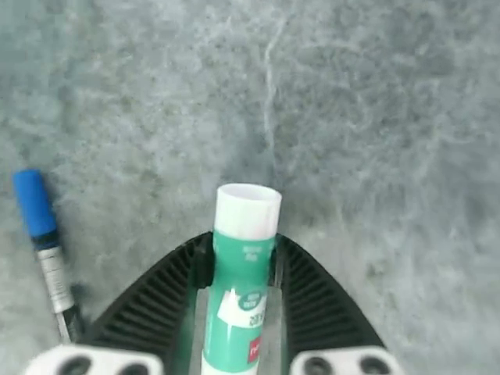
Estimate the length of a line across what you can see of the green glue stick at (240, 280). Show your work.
Physical size ≈ 1.8 cm
Edge pixels: (213, 278), (267, 283)
Apparent size = √((267 - 213)² + (283 - 278)²) = 54 px
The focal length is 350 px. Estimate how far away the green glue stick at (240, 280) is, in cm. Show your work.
Depth = focal length × physical size / apparent size = 350 × 1.8 / 54 = 11.7 cm
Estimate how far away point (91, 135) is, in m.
0.13
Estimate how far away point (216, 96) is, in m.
0.12
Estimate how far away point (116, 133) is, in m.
0.13
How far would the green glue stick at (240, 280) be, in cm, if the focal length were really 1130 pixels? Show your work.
Depth = focal length × physical size / apparent size = 1130 × 1.8 / 54 = 37.7 cm
